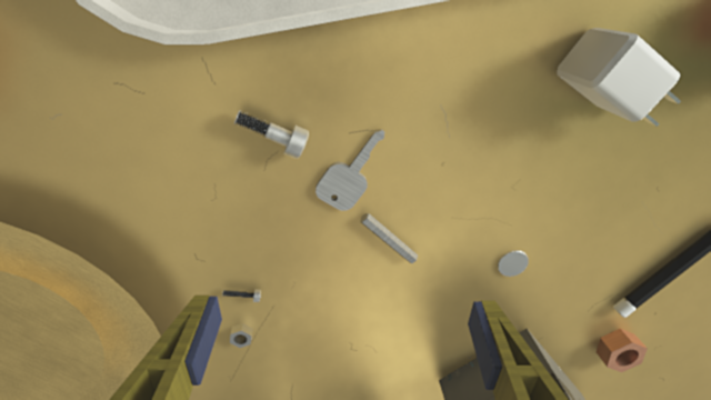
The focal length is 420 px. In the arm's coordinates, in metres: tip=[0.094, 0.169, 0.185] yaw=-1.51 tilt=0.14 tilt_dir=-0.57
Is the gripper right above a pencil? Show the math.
Pencil: pixel (664, 276)
Going straight down, the gripper lands at: (330, 147)
Error right in the picture ≈ 0.214 m
Error up in the picture ≈ -0.086 m
Picture right, in the arm's axes = (cos(yaw), sin(yaw)) = (cos(-1.51), sin(-1.51)) = (0.061, -0.998)
Picture up, in the arm's axes = (-sin(yaw), cos(yaw)) = (0.998, 0.061)
Move = error right × picture right + error up × picture up = 0.214 × (0.061, -0.998) + (-0.086) × (0.998, 0.061) = (-0.073, -0.219) m
Goal = tip + move = (0.094, 0.169) + (-0.073, -0.219) = (0.021, -0.050) m
Length of the move = √((-0.073)² + (-0.219)²) = 0.231 m
Lined up (within 0.02 m)? 0.231 ≥ 0.02, so no
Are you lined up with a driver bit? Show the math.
Driver bit: pixel (388, 238)
Going straight down, the gripper lands at: (330, 147)
Error right in the picture ≈ 0.033 m
Error up in the picture ≈ -0.053 m
Picture right, in the arm's axes = (cos(yaw), sin(yaw)) = (cos(-1.51), sin(-1.51)) = (0.061, -0.998)
Picture up, in the arm's axes = (-sin(yaw), cos(yaw)) = (0.998, 0.061)
Move = error right × picture right + error up × picture up = 0.033 × (0.061, -0.998) + (-0.053) × (0.998, 0.061) = (-0.051, -0.036) m
Goal = tip + move = (0.094, 0.169) + (-0.051, -0.036) = (0.043, 0.133) m
Length of the move = √((-0.051)² + (-0.036)²) = 0.062 m
Lined up (within 0.02 m)? 0.062 ≥ 0.02, so no
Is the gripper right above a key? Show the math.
Key: pixel (347, 178)
Going straight down, the gripper lands at: (330, 147)
Error right in the picture ≈ 0.009 m
Error up in the picture ≈ -0.017 m
Picture right, in the arm's axes = (cos(yaw), sin(yaw)) = (cos(-1.51), sin(-1.51)) = (0.061, -0.998)
Picture up, in the arm's axes = (-sin(yaw), cos(yaw)) = (0.998, 0.061)
Move = error right × picture right + error up × picture up = 0.009 × (0.061, -0.998) + (-0.017) × (0.998, 0.061) = (-0.016, -0.010) m
Goal = tip + move = (0.094, 0.169) + (-0.016, -0.010) = (0.078, 0.159) m
Length of the move = √((-0.016)² + (-0.010)²) = 0.019 m
Lined up (within 0.02 m)? 0.019 < 0.02, so yes
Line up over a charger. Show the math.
Charger: pixel (619, 73)
Going straight down, the gripper lands at: (330, 147)
Error right in the picture ≈ 0.121 m
Error up in the picture ≈ 0.045 m
Picture right, in the arm's axes = (cos(yaw), sin(yaw)) = (cos(-1.51), sin(-1.51)) = (0.061, -0.998)
Picture up, in the arm's axes = (-sin(yaw), cos(yaw)) = (0.998, 0.061)
Move = error right × picture right + error up × picture up = 0.121 × (0.061, -0.998) + 0.045 × (0.998, 0.061) = (0.052, -0.118) m
Goal = tip + move = (0.094, 0.169) + (0.052, -0.118) = (0.146, 0.051) m
Length of the move = √(0.052² + (-0.118)²) = 0.129 m
Lined up before moving (within 0.02 m)? 0.129 ≥ 0.02, so no
